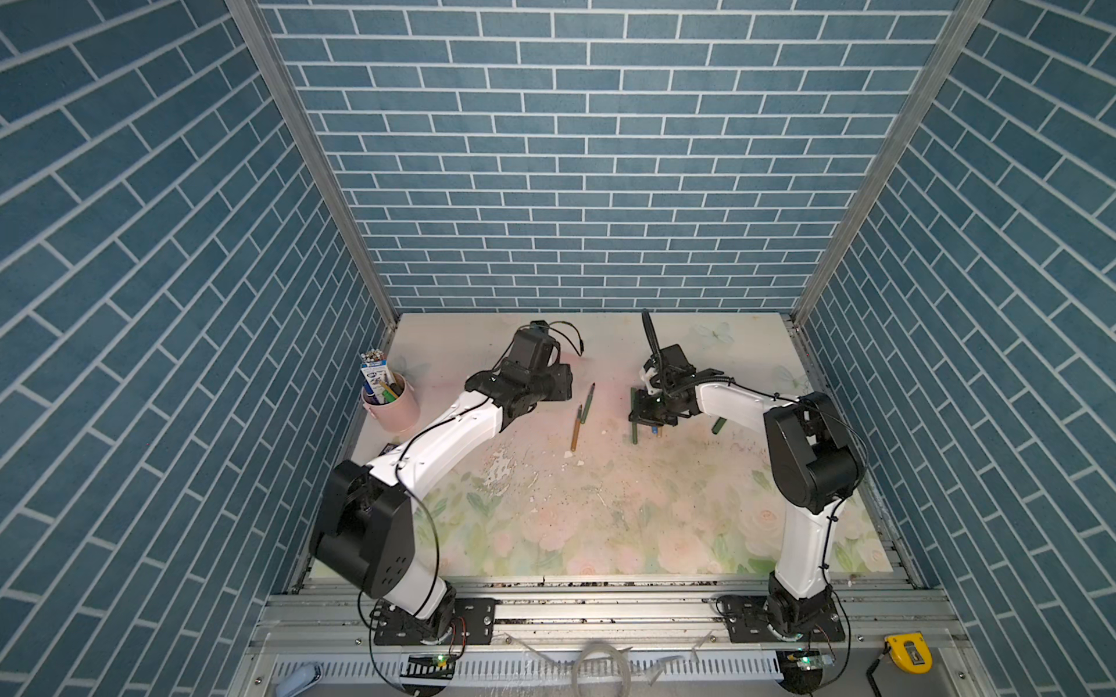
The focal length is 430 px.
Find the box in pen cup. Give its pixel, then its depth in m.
(378, 378), 0.891 m
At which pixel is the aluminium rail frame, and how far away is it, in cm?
(557, 635), 74.4 cm
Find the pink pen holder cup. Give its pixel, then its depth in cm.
(399, 415), 95.1 cm
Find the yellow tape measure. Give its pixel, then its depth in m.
(911, 651), 0.706 m
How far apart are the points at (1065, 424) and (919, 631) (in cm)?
41.2
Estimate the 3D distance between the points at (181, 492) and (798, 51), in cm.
121.9
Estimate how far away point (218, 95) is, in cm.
68.2
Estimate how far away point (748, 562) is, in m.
0.823
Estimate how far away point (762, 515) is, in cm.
87.8
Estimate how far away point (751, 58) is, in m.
0.775
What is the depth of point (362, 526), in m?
0.469
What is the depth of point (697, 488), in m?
0.917
